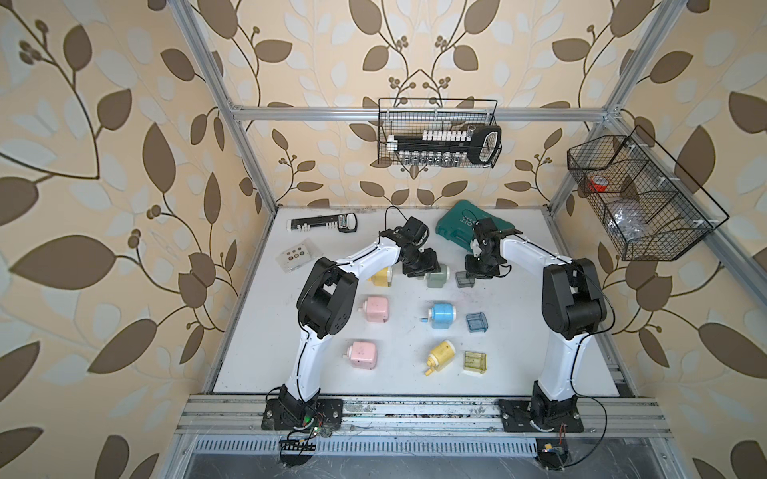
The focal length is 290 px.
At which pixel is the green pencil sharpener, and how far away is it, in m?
(436, 280), 0.956 m
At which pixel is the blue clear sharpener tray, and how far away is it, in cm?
(477, 322), 92.0 cm
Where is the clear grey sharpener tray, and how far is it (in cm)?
(462, 282), 100.0 cm
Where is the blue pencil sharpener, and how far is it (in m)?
(440, 315), 0.850 m
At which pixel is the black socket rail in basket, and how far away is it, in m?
(481, 144), 0.850 m
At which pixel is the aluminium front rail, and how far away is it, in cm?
(214, 417), 76.4 cm
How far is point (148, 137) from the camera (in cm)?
64.7
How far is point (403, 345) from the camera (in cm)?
88.1
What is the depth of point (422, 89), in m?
0.89
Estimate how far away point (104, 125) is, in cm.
55.4
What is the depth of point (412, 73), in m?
0.85
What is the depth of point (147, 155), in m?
0.64
